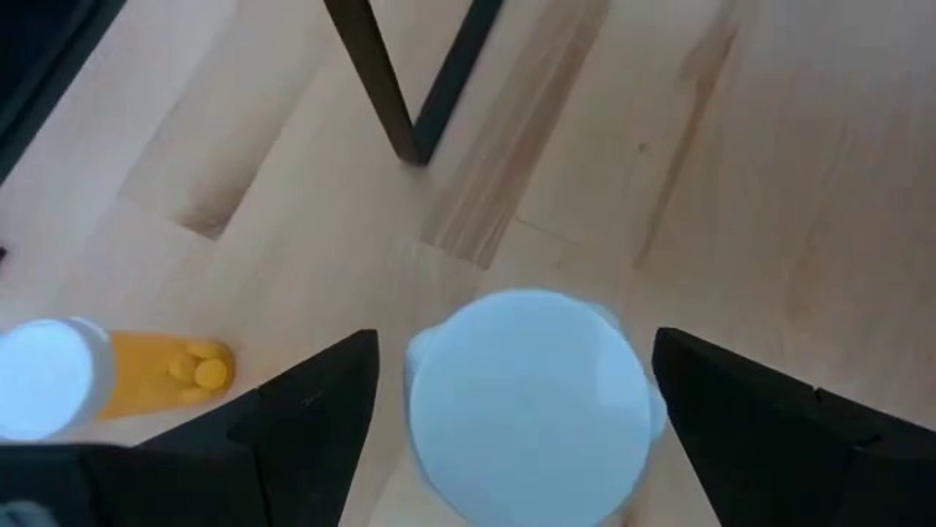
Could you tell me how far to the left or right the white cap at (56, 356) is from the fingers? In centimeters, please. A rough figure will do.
Left 10 cm.

